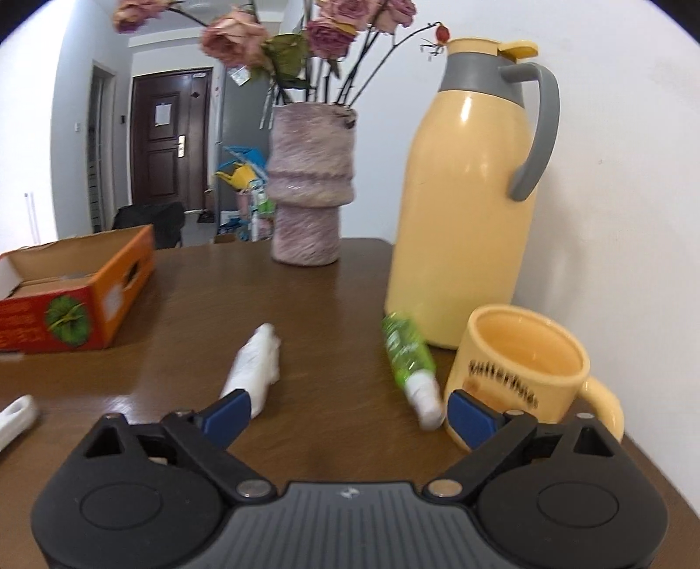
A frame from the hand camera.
For the white cap at (421, 388), is its width over 4 cm?
No.
Could you work out the distance between the yellow mug at (504, 370) and the yellow flask at (475, 168) (centimeters)? A rough figure will do. Number only.
17
The yellow flask at (475, 168) or the yellow mug at (504, 370), farther from camera?
yellow flask
What is the distance between the camera and the cardboard box at (76, 299) (centimeters)? A rough figure will do. Number only.
22
Would you say the white cap at (421, 388) or the vase at (312, 137) is farther from the camera?
vase
